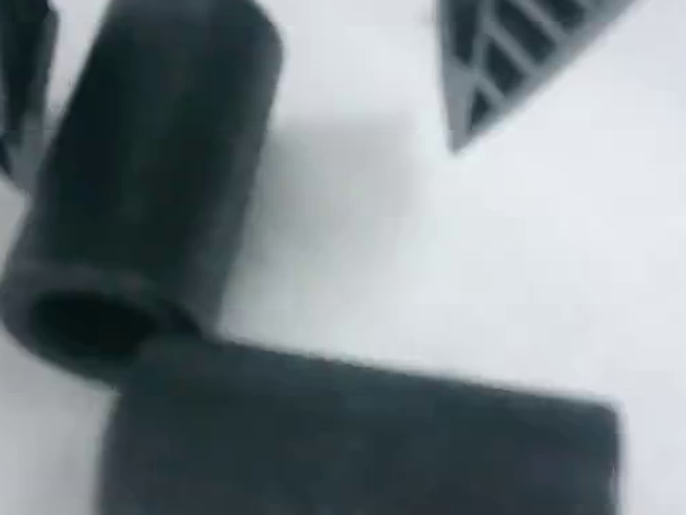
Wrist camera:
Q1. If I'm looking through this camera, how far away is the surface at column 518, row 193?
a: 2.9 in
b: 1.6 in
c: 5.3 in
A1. c

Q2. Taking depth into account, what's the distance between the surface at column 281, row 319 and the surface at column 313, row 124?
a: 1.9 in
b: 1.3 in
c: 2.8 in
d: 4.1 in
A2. a

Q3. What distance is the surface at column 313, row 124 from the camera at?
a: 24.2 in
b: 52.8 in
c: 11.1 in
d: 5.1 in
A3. d

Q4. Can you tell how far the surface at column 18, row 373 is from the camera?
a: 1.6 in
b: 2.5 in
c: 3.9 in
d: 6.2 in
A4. d

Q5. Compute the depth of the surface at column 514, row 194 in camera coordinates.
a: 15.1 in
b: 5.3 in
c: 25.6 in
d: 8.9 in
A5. b

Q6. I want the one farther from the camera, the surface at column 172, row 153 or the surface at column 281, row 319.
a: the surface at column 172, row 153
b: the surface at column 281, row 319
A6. b

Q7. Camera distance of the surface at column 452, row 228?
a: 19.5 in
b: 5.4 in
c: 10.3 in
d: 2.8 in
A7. b

